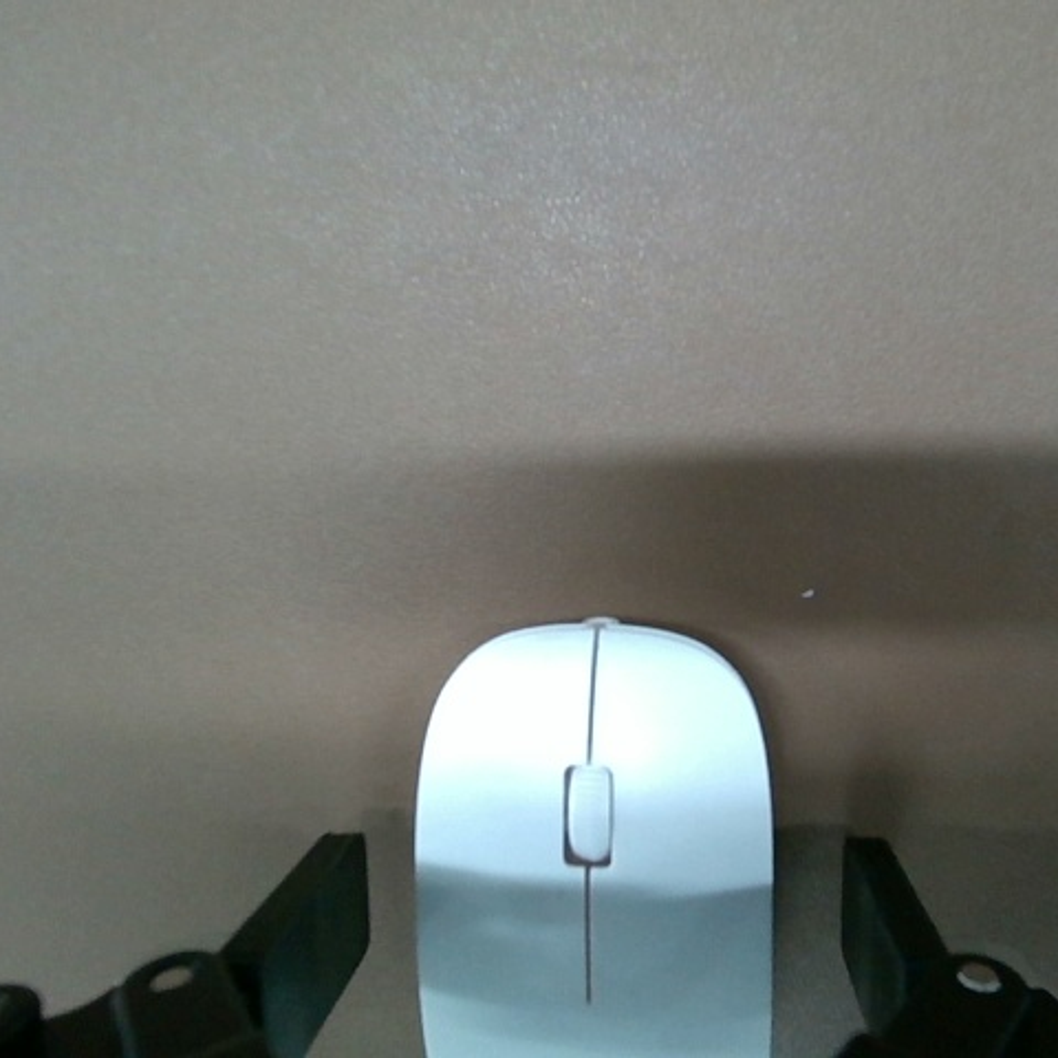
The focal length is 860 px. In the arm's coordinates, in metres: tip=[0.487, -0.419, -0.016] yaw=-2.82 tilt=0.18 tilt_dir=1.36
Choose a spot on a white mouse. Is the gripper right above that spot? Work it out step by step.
White mouse: at (591, 752)
Spot straight below the gripper: (605, 861)
Error right in the image ≈ 0.003 m
Error up in the image ≈ 0.035 m
Image right, in the arm's axes = (cos(yaw), sin(yaw)) = (cos(-2.82), sin(-2.82)) = (-0.949, -0.316)
Image up, in the arm's axes = (-sin(yaw), cos(yaw)) = (0.316, -0.949)
Move = error right * image right + error up * image up = 0.003 * (-0.949, -0.316) + 0.035 * (0.316, -0.949) = (0.008, -0.034) m
Target = tip + move = (0.487, -0.419) + (0.008, -0.034) = (0.495, -0.453) m
Length of the move = sqrt(0.008^2 + (-0.034)^2) = 0.035 m
Lined up (within 0.02 m)? 0.035 >= 0.02, so no
